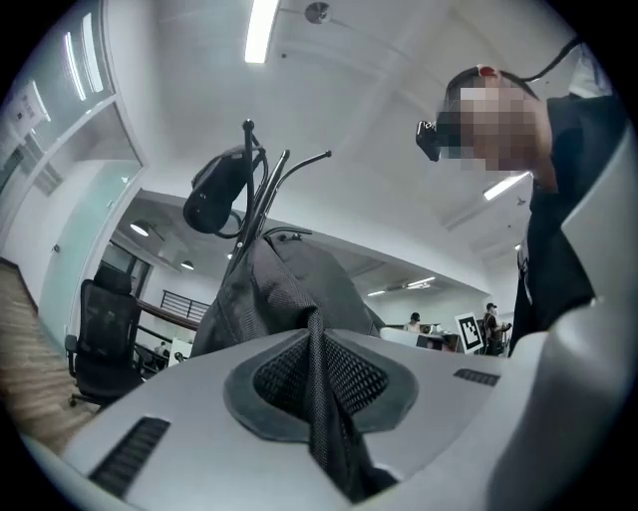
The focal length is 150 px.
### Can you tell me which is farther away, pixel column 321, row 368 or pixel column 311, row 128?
pixel column 311, row 128

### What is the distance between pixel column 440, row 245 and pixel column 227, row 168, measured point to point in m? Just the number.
3.48

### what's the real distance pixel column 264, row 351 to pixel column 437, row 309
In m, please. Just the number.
7.16

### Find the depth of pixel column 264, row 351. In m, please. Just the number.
0.07

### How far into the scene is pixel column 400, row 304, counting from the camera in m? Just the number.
5.97

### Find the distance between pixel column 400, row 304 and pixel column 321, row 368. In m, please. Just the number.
7.21

